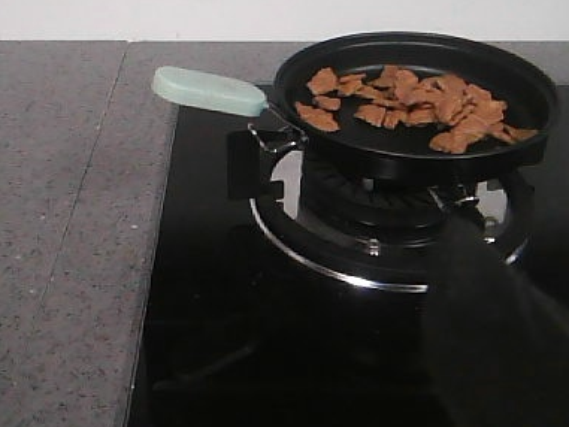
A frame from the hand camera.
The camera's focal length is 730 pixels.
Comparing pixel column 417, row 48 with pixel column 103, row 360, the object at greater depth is pixel column 417, row 48.
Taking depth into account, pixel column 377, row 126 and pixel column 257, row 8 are 288 mm apart.
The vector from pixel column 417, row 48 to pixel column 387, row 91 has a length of 52 mm.
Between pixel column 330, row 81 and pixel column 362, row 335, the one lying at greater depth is pixel column 330, row 81.
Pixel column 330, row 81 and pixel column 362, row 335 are 178 mm apart.
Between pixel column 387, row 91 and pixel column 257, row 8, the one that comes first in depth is pixel column 387, row 91.
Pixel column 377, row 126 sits 450 mm from the camera.
